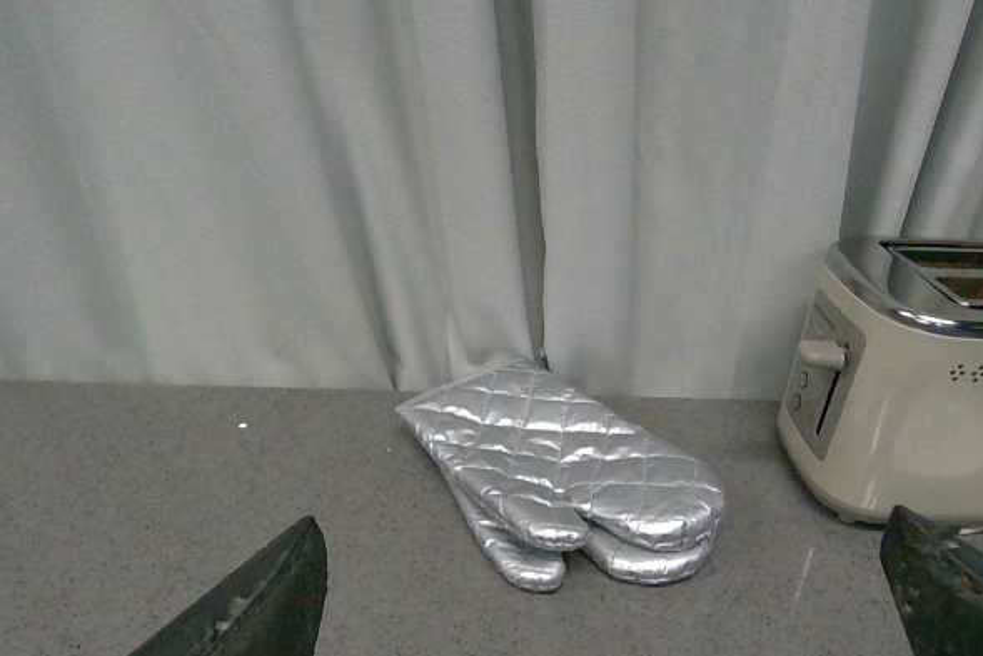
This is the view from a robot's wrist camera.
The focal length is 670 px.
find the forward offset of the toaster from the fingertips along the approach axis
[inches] 12 inches
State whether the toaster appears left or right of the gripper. Right
